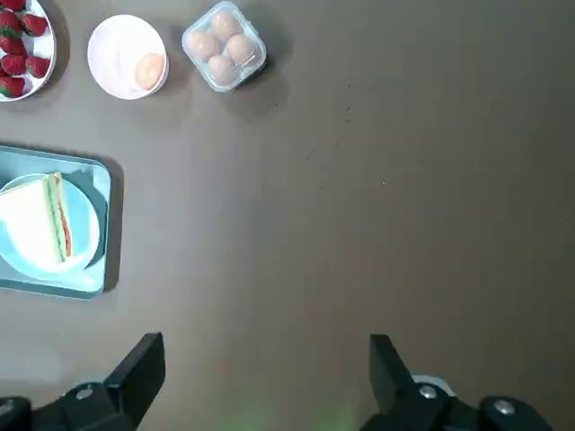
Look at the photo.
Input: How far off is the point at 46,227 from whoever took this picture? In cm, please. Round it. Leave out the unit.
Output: 56
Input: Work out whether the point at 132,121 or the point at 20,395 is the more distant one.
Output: point at 20,395
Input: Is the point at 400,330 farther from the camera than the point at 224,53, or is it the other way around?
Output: point at 400,330
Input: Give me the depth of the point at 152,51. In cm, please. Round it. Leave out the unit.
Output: 54
